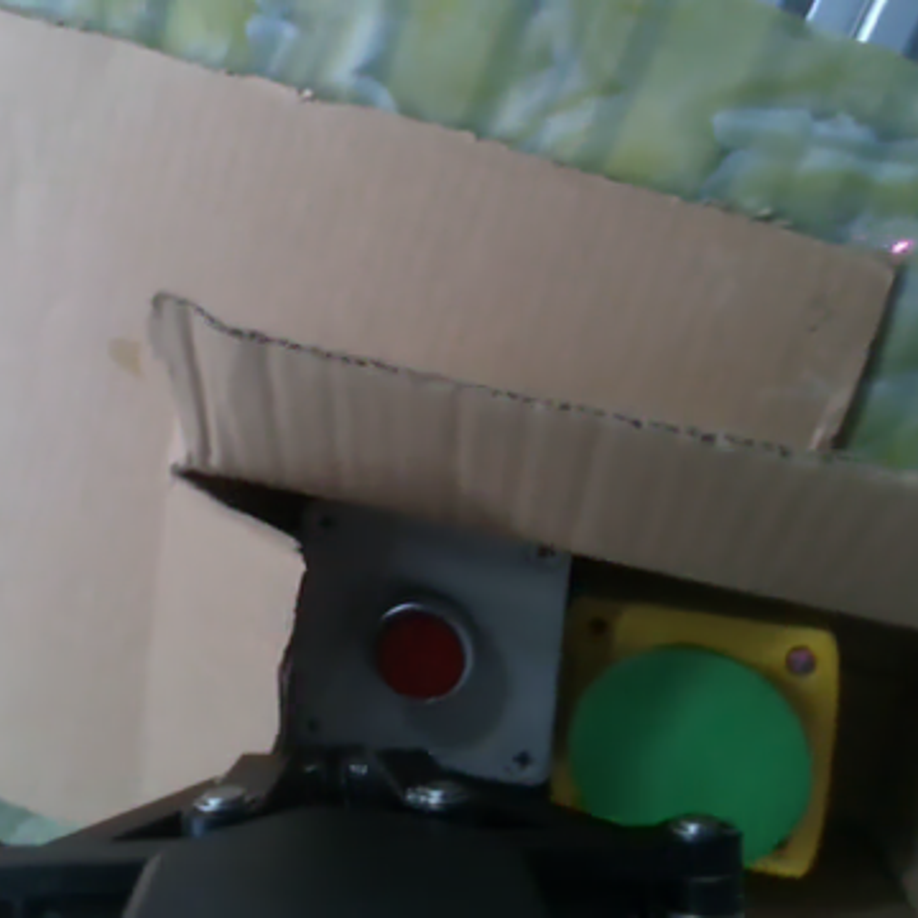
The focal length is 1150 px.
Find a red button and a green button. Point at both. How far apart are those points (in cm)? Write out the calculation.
Red button: at (416, 641), depth ~ 28.7 cm
Green button: at (684, 730), depth ~ 28.7 cm
Offset across the image ~ 7.0 cm
Depth offset = 28.7 - 28.7 = 0.0 cm
Total distance = sqrt(offset across the image**2 + depth offset**2) = sqrt(7.0**2 + 0.0**2) = 7.0 cm
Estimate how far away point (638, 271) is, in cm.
36.1
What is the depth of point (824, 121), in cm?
34.8
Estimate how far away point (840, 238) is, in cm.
35.1
